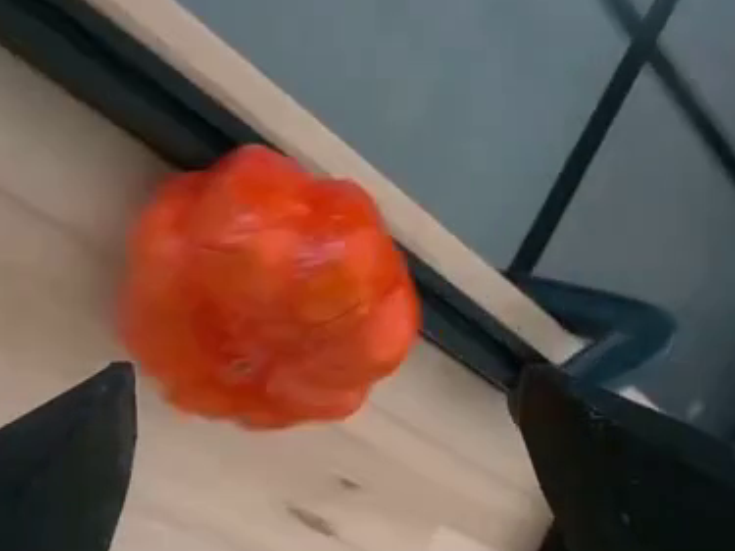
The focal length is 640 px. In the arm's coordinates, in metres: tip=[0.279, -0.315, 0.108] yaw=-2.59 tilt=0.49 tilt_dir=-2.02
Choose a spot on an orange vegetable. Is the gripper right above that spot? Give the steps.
Orange vegetable: pixel (271, 314)
Where the gripper would land: (233, 336)
Error right in the image ~ 0.008 m
Error up in the image ~ 0.006 m
Image right, in the arm's axes = (cos(yaw), sin(yaw)) = (cos(-2.59), sin(-2.59)) = (-0.852, -0.524)
Image up, in the arm's axes = (-sin(yaw), cos(yaw)) = (0.524, -0.852)
Move = error right * image right + error up * image up = 0.008 * (-0.852, -0.524) + 0.006 * (0.524, -0.852) = (-0.004, -0.009) m
Goal = tip + move = (0.279, -0.315) + (-0.004, -0.009) = (0.275, -0.324) m
Distance to move = sqrt((-0.004)**2 + (-0.009)**2) = 0.010 m
Lined up (within 0.02 m)? 0.010 < 0.02, so yes
